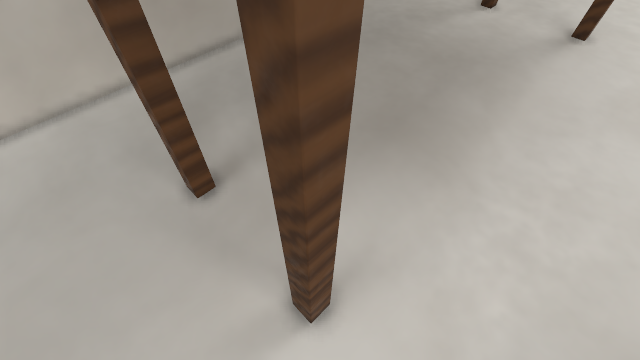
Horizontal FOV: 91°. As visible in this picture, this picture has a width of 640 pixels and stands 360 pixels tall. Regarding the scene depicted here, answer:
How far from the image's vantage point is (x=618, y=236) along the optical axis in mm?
676

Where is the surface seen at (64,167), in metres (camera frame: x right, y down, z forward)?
(-0.637, -0.031, 0.781)

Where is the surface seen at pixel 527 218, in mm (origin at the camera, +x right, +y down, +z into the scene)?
(465, 86, 702)

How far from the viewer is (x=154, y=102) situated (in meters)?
0.518

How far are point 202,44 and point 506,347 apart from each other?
118.7 cm

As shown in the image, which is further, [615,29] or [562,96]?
[615,29]

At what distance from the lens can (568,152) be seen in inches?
32.70

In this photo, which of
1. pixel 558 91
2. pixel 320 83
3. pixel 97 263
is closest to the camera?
pixel 320 83

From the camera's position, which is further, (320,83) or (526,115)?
(526,115)

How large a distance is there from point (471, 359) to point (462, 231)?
250mm

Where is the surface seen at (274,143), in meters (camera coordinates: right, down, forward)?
(-0.034, -0.028, 0.236)

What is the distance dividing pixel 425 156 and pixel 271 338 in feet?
1.845

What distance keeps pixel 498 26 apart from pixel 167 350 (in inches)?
59.93

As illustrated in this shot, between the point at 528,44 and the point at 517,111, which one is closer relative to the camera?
the point at 517,111

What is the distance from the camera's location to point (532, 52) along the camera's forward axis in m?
1.142

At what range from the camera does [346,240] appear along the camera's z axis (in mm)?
664

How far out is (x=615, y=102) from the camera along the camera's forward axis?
96.5cm

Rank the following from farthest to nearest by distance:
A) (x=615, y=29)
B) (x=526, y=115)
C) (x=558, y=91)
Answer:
(x=615, y=29), (x=558, y=91), (x=526, y=115)

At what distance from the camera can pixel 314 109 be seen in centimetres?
19.2

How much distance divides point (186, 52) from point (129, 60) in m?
0.684

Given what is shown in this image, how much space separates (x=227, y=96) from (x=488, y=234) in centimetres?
80.2

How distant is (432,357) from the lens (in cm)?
53.0

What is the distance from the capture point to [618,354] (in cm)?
53.5
